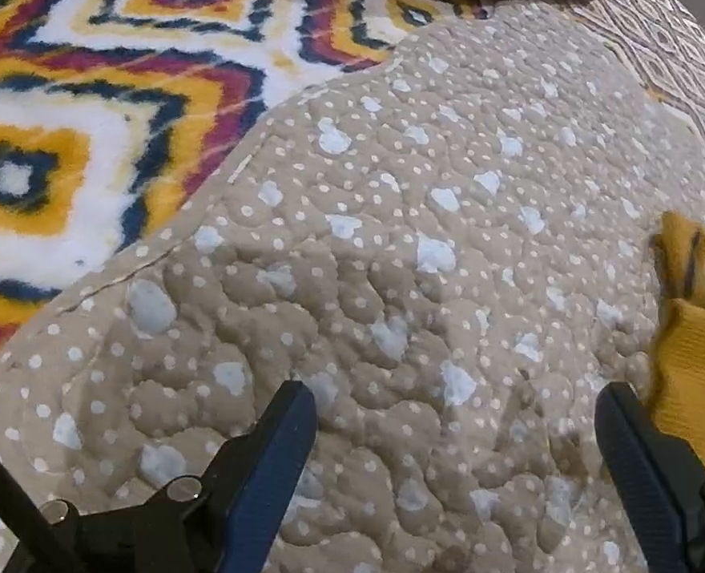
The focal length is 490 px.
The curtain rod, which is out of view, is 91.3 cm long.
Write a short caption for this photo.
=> Gripper over a spotted quilted cover
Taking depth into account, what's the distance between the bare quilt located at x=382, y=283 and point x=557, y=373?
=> 78 mm
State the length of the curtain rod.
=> The curtain rod is 91.3 cm long.
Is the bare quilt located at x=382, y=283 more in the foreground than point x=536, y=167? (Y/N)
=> Y
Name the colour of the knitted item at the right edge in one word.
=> Mustard
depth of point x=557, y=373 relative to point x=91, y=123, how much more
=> 30 mm
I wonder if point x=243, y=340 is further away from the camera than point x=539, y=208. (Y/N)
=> N
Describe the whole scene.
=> Two dark gripper fingers reach in from the bottom of the view over a beige quilted cover with white spots. A brightly patterned fabric in orange, maroon, navy and white lies at the upper left. A mustard-yellow knitted item is partly visible at the right edge.
